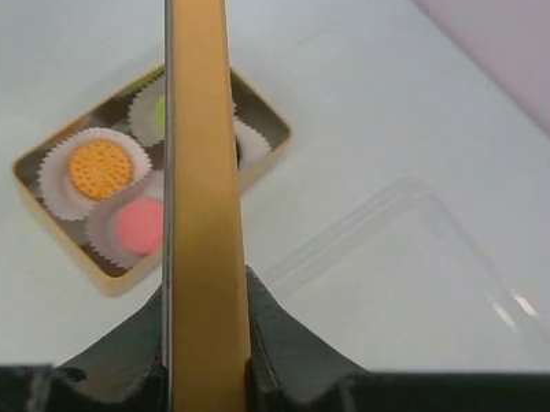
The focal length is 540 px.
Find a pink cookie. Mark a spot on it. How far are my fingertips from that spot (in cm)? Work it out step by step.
Where the fingertips would meet: at (211, 276), depth ≈ 14.9 cm
Pink cookie: at (137, 222), depth ≈ 41.5 cm
Ahead = object depth - fingertip depth = 41.5 - 14.9 = 26.6 cm
Right of the fingertips ≈ -5.9 cm
Down from the fingertips ≈ -1.2 cm
Straight-line distance = √(ahead² + right² + down²) = √(26.6² + (-5.9)² + (-1.2)²) = 27.3 cm
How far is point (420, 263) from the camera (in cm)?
46.3
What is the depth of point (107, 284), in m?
0.373
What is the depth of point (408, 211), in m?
0.480
